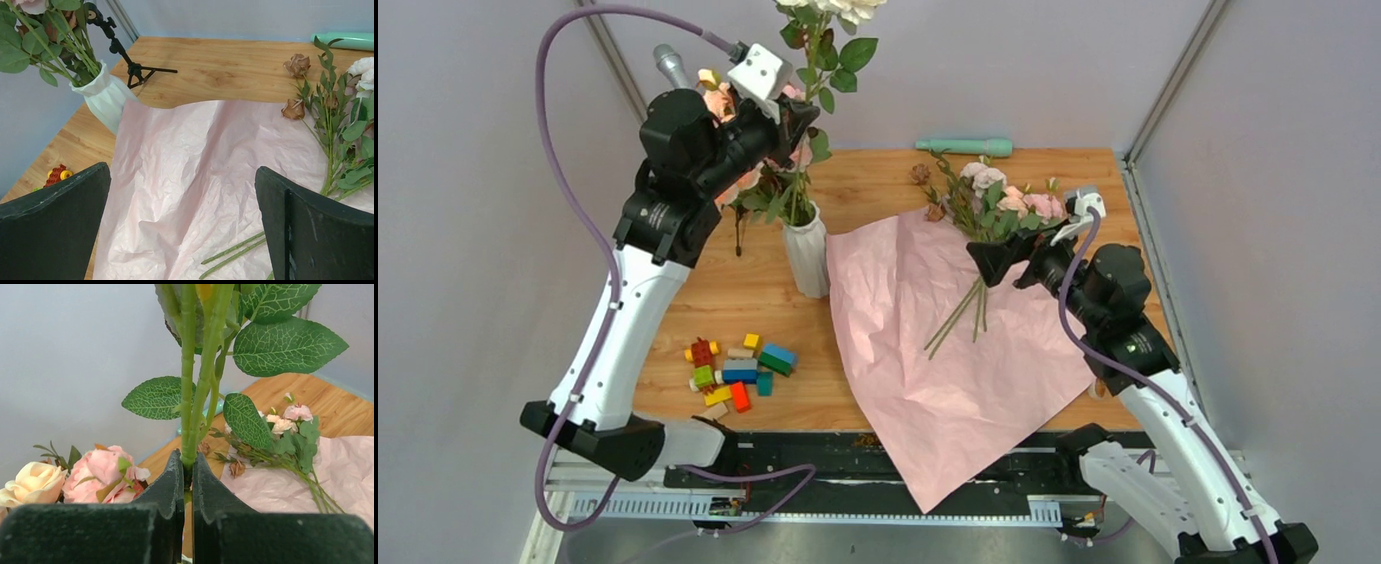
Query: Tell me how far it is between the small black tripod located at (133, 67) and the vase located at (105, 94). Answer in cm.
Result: 30.4
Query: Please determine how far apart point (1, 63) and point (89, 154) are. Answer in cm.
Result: 36.4
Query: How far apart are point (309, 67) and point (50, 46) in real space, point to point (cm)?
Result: 50.6
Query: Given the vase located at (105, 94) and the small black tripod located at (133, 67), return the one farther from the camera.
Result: small black tripod
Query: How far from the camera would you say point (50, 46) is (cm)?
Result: 35.8
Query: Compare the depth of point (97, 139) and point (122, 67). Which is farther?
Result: point (122, 67)
